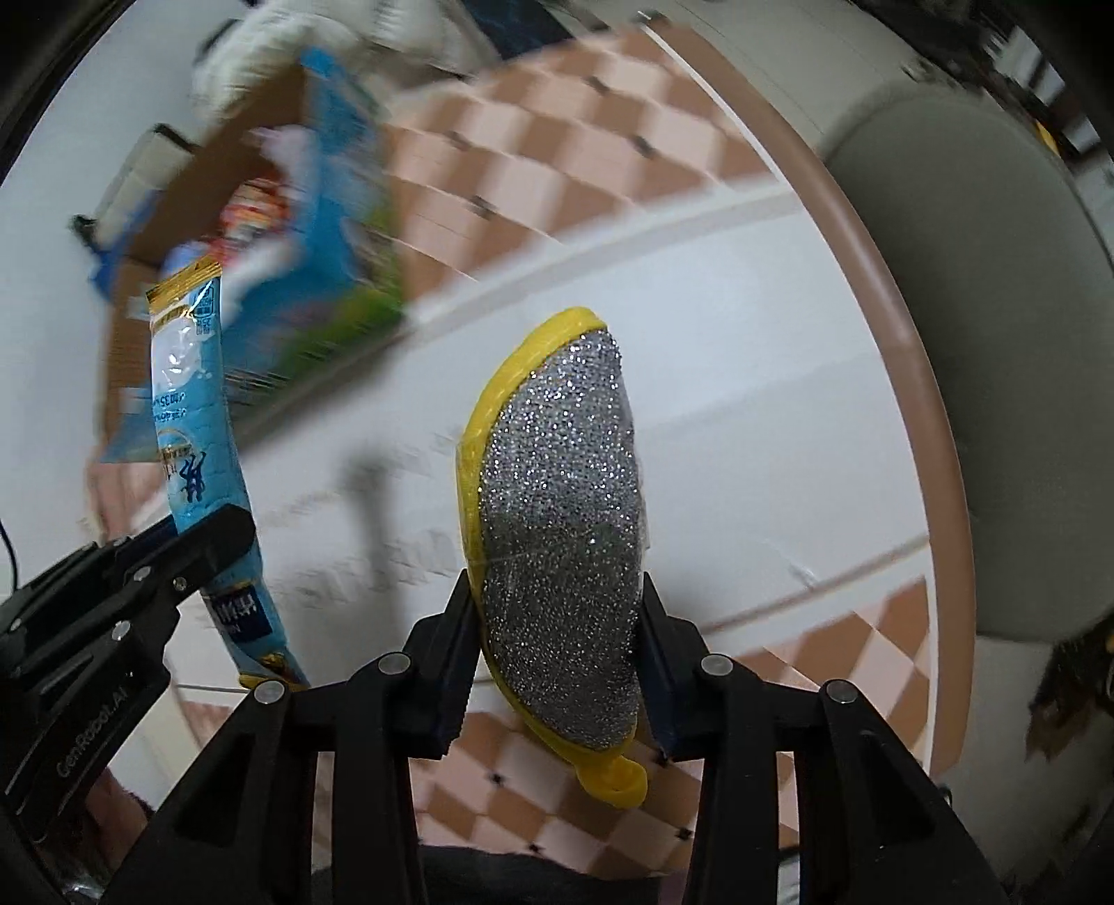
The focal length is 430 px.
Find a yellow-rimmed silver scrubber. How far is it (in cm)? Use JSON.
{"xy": [565, 557], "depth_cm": 9.7}
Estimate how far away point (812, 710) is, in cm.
6.3
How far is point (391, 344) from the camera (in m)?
0.260
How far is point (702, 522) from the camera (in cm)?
21.4
